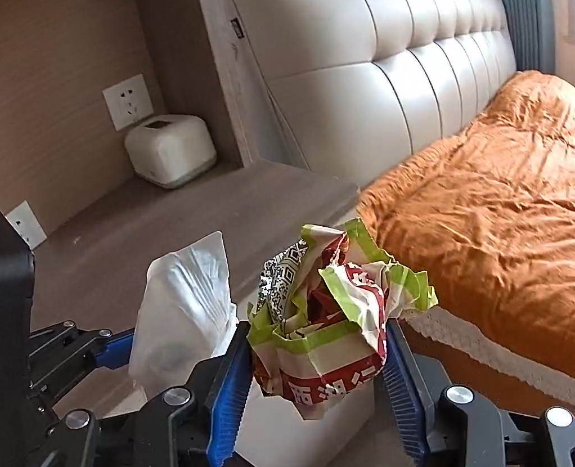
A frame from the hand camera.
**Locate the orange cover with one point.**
[571, 214]

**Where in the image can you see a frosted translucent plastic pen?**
Not in the image

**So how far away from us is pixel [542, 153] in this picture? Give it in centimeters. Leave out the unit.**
87.7

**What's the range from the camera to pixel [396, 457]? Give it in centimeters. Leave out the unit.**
77.7

